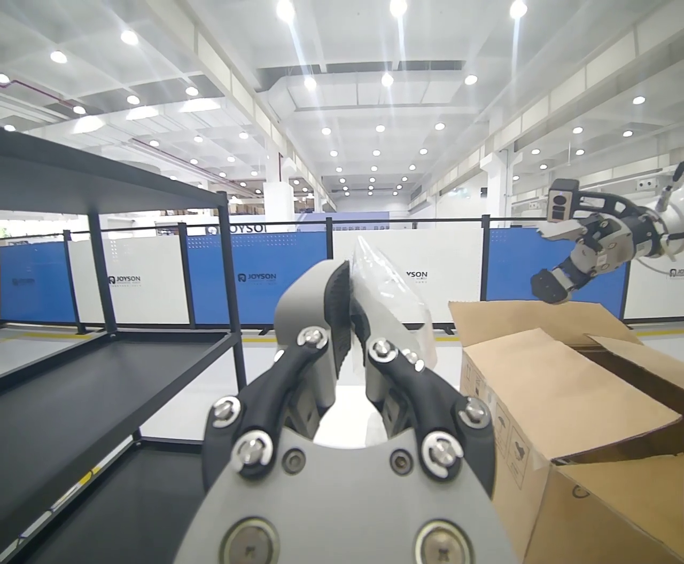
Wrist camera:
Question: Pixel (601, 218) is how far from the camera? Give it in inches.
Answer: Approximately 11.4 inches.

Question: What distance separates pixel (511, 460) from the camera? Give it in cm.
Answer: Approximately 24.8 centimetres.

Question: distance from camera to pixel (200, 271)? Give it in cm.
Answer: Approximately 253.0 centimetres.

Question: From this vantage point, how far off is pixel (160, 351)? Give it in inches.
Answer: Approximately 22.4 inches.

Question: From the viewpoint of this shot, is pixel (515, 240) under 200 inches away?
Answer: Yes.

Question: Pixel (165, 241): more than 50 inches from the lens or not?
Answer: Yes.

